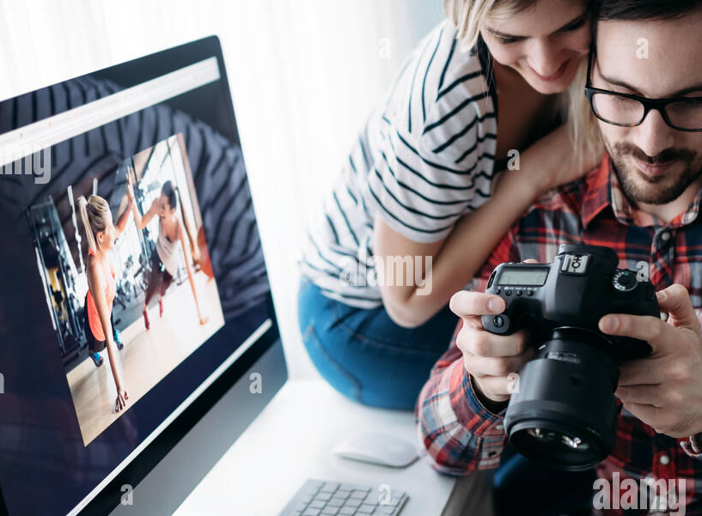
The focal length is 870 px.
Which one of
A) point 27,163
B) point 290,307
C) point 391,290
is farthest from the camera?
point 290,307

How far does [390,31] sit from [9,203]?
68.2 inches

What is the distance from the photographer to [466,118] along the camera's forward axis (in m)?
1.20

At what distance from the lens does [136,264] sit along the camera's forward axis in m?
0.93

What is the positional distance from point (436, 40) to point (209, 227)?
44cm

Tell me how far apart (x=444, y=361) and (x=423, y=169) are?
0.27m

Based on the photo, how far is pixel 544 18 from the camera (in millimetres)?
1068

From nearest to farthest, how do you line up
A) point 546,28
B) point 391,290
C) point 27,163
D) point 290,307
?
point 27,163, point 546,28, point 391,290, point 290,307

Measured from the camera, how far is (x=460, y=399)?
3.47 ft

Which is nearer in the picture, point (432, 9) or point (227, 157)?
point (227, 157)

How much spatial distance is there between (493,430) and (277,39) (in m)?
1.24

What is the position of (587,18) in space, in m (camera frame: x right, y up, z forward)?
(0.29, 0.30, 1.09)

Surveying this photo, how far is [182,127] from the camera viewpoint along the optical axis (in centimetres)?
103

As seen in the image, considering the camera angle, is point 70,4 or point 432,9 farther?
point 432,9

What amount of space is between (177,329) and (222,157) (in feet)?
0.82

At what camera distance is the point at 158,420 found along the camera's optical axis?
96cm

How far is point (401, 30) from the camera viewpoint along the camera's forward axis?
2.42 m

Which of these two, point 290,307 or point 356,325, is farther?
point 290,307

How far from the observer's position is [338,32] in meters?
2.20

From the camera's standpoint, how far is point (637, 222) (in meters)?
1.14

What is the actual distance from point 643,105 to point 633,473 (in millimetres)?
475

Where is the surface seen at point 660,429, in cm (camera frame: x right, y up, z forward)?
(32, -18, 89)

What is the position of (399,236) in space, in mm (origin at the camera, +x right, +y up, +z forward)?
(73, 31, 1283)
